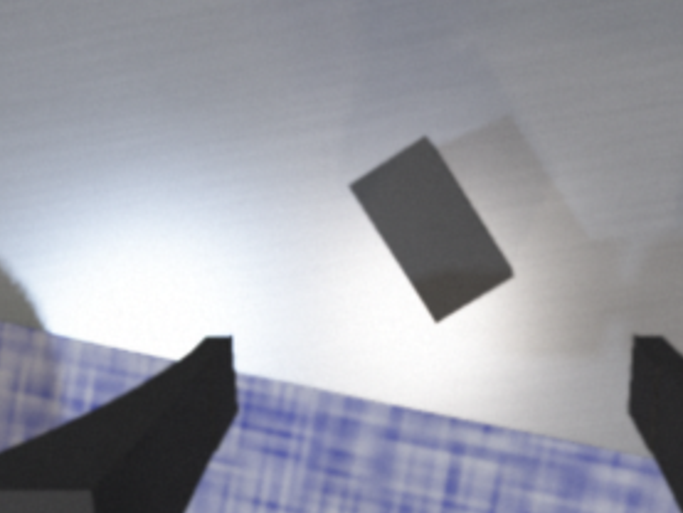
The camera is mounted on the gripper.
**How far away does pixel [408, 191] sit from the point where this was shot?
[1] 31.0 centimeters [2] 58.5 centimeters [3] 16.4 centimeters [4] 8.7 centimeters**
3

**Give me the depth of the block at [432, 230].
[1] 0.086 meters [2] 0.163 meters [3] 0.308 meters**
2

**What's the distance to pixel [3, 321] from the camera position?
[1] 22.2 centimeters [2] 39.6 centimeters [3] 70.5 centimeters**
1

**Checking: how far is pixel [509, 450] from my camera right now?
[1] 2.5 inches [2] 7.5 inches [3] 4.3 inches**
2

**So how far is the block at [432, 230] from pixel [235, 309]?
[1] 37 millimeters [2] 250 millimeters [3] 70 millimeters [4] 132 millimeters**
3

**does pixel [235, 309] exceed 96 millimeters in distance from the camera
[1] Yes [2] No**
1

